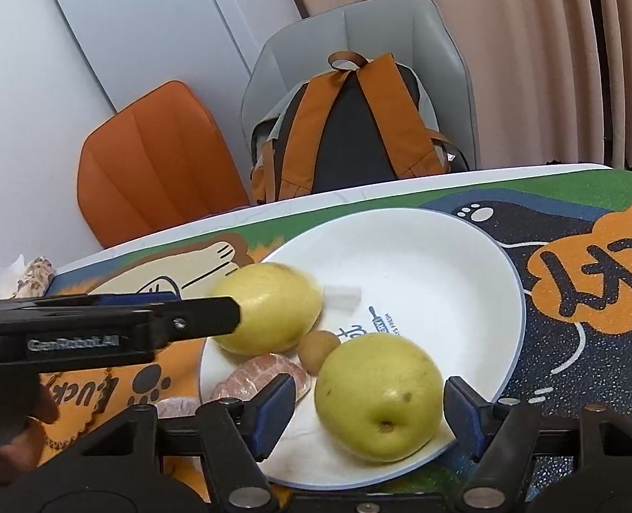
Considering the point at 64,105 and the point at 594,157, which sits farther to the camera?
the point at 594,157

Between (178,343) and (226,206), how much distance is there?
2.533 feet

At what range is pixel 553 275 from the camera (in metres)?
0.24

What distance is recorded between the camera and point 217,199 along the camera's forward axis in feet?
3.53

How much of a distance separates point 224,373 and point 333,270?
113 mm

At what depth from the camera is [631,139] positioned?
1141 millimetres

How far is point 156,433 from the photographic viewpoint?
78mm

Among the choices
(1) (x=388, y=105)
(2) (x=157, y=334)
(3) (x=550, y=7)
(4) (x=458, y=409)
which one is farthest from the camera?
(3) (x=550, y=7)

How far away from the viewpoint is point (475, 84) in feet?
4.08

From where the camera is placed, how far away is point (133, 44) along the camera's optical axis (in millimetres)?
952

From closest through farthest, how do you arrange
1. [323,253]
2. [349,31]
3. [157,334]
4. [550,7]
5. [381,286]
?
[157,334] → [381,286] → [323,253] → [349,31] → [550,7]

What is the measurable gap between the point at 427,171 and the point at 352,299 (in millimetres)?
357

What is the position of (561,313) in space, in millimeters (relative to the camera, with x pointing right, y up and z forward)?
(153, -34, 215)

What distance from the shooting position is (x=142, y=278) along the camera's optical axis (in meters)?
0.48

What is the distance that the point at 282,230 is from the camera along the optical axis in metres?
0.42

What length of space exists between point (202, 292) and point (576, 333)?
1.096ft

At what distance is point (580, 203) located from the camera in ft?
0.91

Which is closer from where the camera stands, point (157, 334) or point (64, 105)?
point (157, 334)

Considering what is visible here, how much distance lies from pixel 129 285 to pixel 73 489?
480 mm

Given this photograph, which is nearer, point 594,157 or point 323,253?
point 323,253

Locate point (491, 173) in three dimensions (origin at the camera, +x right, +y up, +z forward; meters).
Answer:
(0.167, 0.083, 0.353)

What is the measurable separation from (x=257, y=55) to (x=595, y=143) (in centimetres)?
123.1

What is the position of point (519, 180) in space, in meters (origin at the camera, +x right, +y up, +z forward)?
(0.183, 0.073, 0.328)
